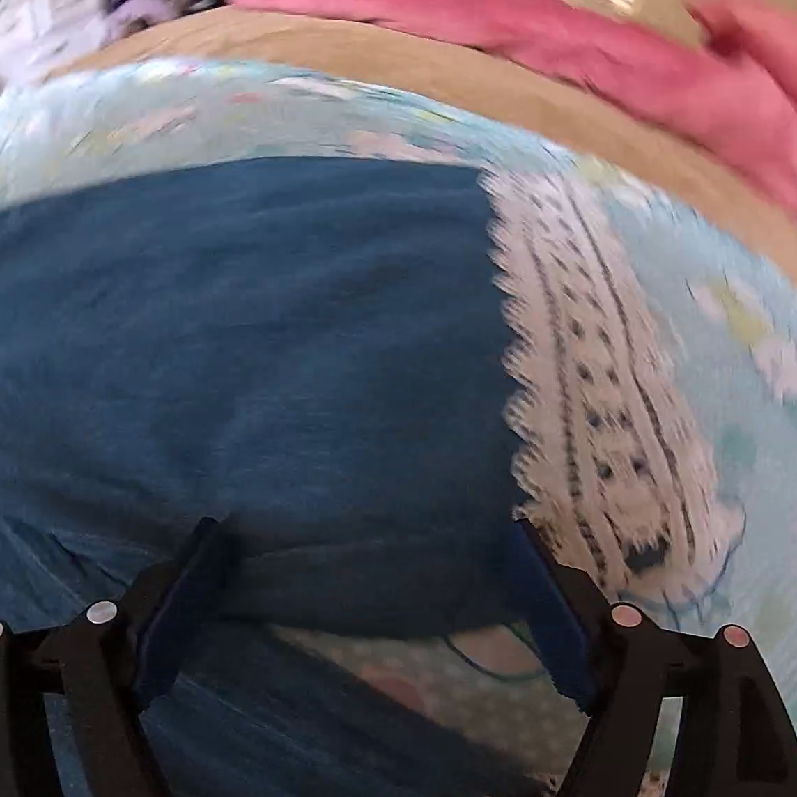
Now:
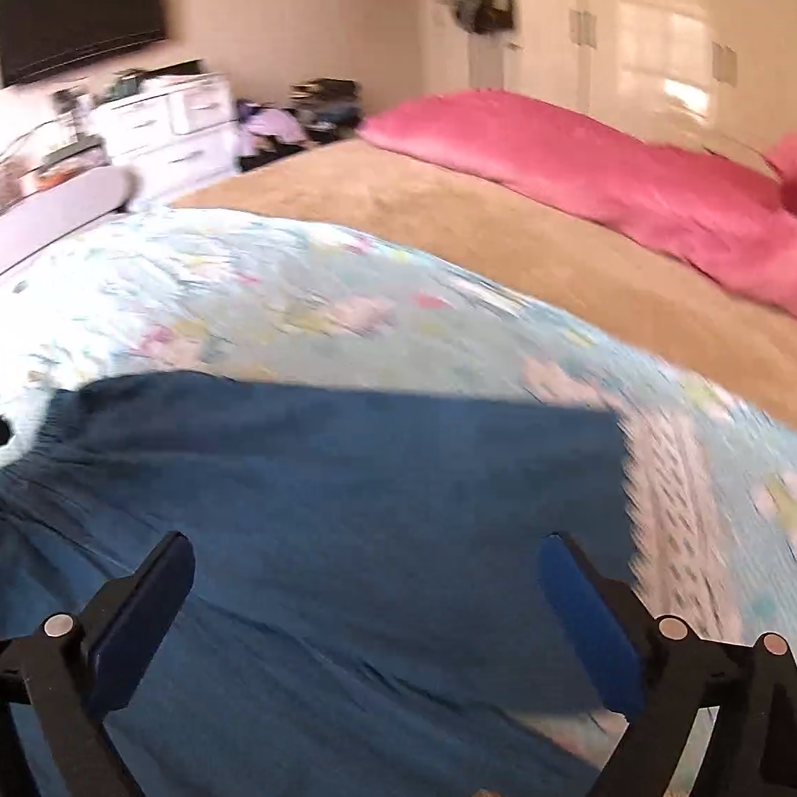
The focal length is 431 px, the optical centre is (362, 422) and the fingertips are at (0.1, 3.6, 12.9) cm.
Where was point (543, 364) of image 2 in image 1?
[377, 134]
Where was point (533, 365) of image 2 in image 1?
[363, 135]
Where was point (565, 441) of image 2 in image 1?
[393, 198]
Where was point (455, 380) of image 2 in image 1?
[253, 153]
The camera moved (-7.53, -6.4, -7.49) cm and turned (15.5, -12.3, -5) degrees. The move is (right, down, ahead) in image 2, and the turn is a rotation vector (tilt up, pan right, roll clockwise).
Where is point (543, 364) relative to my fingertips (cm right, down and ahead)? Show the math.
In image 1: (377, 134)
Lens distortion: too large to triangulate
Depth by eye ≈ 33.5 cm
Right of the camera ≈ 15.1 cm
Down from the camera ≈ -4.9 cm
Offset = (right, down, depth) − fingertips = (15.1, -4.9, 33.5) − (0.1, 3.6, 12.9) = (15.0, -8.5, 20.6) cm
Between the fingers? no
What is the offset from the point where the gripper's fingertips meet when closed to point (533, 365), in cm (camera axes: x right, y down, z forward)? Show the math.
In image 1: (363, 135)
Lens distortion: too large to triangulate
Depth by eye ≈ 33.3 cm
Right of the camera ≈ 14.1 cm
Down from the camera ≈ -4.7 cm
Offset = (right, down, depth) − fingertips = (14.1, -4.7, 33.3) − (0.1, 3.6, 12.9) = (14.0, -8.3, 20.4) cm
Between the fingers? no
